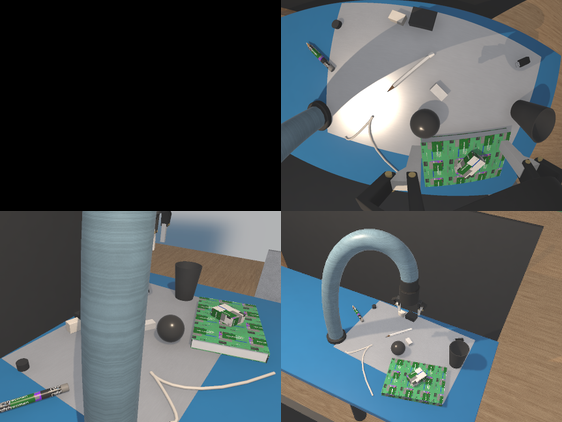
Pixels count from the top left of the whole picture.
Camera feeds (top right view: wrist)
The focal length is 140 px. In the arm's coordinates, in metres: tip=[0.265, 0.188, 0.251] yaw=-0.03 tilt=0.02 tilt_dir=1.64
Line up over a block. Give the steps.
Block: at (438, 92)
Going straight down, the gripper lands at: (439, 96)
Gap right in the picture ~ -0.002 m
Gap up in the picture ~ 0.010 m
Picture right, in the arm's axes = (cos(yaw), sin(yaw)) = (cos(-0.03), sin(-0.03)) = (1.000, -0.030)
Picture up, in the arm's axes = (-sin(yaw), cos(yaw)) = (0.030, 1.000)
Move = gap right * picture right + gap up * picture up = -0.002 * (1.000, -0.030) + 0.010 * (0.030, 1.000) = (-0.002, 0.010) m
New position = tip + move = (0.265, 0.188) + (-0.002, 0.010) = (0.263, 0.198) m
Length of the move = sqrt((-0.002)**2 + 0.010**2) = 0.010 m
Already lined up (within 0.02 m)? 0.010 < 0.02, so yes
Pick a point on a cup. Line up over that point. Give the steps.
Cup: at (529, 117)
Going straight down, the gripper lands at: (439, 96)
Gap right in the picture ~ 0.196 m
Gap up in the picture ~ -0.027 m
Picture right, in the arm's axes = (cos(yaw), sin(yaw)) = (cos(-0.03), sin(-0.03)) = (1.000, -0.030)
Picture up, in the arm's axes = (-sin(yaw), cos(yaw)) = (0.030, 1.000)
Move = gap right * picture right + gap up * picture up = 0.196 * (1.000, -0.030) + (-0.027) * (0.030, 1.000) = (0.195, -0.033) m
New position = tip + move = (0.265, 0.188) + (0.195, -0.033) = (0.460, 0.155) m
Length of the move = sqrt(0.195**2 + (-0.033)**2) = 0.198 m
Already lined up (within 0.02 m)? 0.198 >= 0.02, so no
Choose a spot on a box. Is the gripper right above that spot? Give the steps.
Box: at (469, 165)
Going straight down, the gripper lands at: (439, 96)
Gap right in the picture ~ 0.081 m
Gap up in the picture ~ -0.170 m
Picture right, in the arm's axes = (cos(yaw), sin(yaw)) = (cos(-0.03), sin(-0.03)) = (1.000, -0.030)
Picture up, in the arm's axes = (-sin(yaw), cos(yaw)) = (0.030, 1.000)
Move = gap right * picture right + gap up * picture up = 0.081 * (1.000, -0.030) + (-0.170) * (0.030, 1.000) = (0.076, -0.172) m
New position = tip + move = (0.265, 0.188) + (0.076, -0.172) = (0.341, 0.016) m
Length of the move = sqrt(0.076**2 + (-0.172)**2) = 0.188 m
Lined up (within 0.02 m)? 0.188 >= 0.02, so no
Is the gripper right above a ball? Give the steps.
Ball: at (425, 123)
Going straight down, the gripper lands at: (439, 96)
Gap right in the picture ~ -0.033 m
Gap up in the picture ~ -0.044 m
Picture right, in the arm's axes = (cos(yaw), sin(yaw)) = (cos(-0.03), sin(-0.03)) = (1.000, -0.030)
Picture up, in the arm's axes = (-sin(yaw), cos(yaw)) = (0.030, 1.000)
Move = gap right * picture right + gap up * picture up = -0.033 * (1.000, -0.030) + (-0.044) * (0.030, 1.000) = (-0.034, -0.043) m
New position = tip + move = (0.265, 0.188) + (-0.034, -0.043) = (0.231, 0.145) m
Length of the move = sqrt((-0.034)**2 + (-0.043)**2) = 0.055 m
Lined up (within 0.02 m)? 0.055 >= 0.02, so no
